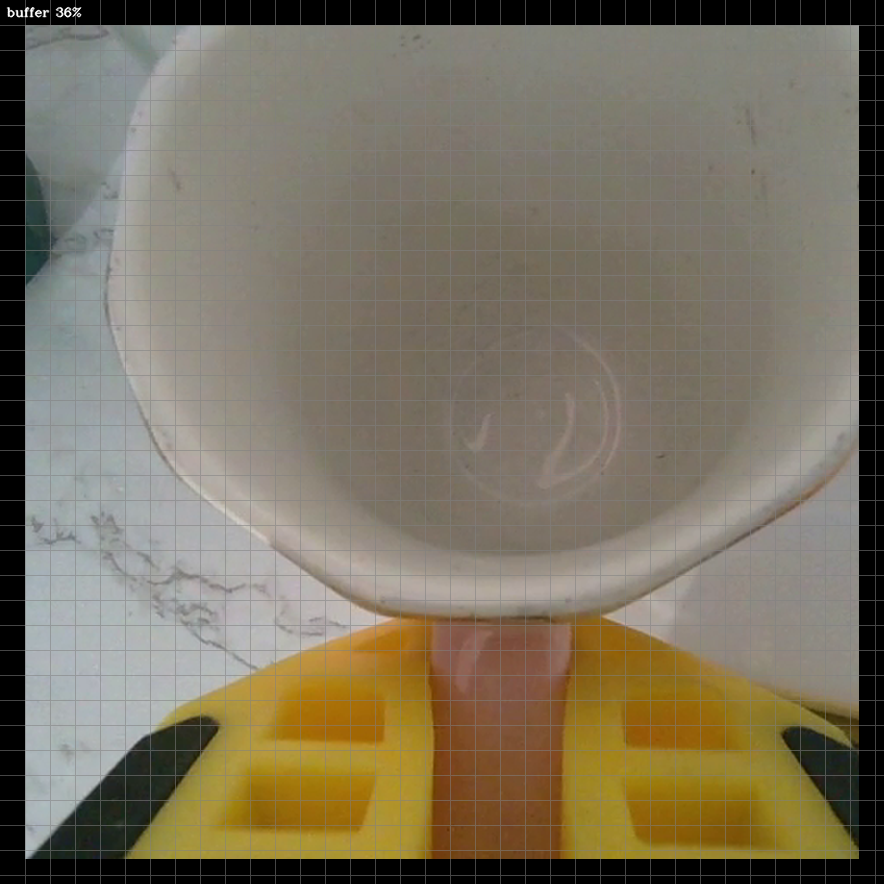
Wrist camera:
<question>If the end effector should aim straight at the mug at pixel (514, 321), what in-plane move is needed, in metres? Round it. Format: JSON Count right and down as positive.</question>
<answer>{"right_m": 0.00, "down_m": -0.03}</answer>
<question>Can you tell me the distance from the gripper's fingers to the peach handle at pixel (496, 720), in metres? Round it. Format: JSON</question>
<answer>{"result_m": 0.02}</answer>
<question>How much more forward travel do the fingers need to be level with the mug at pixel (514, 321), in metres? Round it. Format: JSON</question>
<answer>{"result_m": 0.06}</answer>
